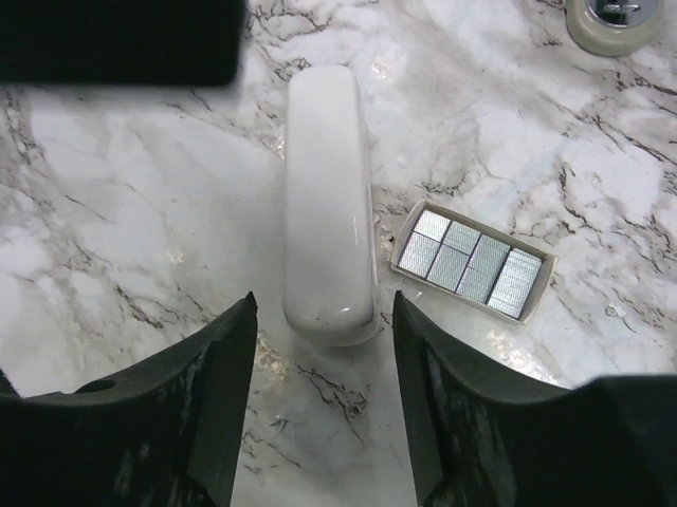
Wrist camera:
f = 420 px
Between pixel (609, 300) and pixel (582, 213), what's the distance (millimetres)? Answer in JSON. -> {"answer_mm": 37}
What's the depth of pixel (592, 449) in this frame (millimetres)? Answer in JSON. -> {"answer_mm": 38}
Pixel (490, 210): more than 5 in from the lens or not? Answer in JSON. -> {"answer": true}
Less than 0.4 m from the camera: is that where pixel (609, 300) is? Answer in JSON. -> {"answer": true}
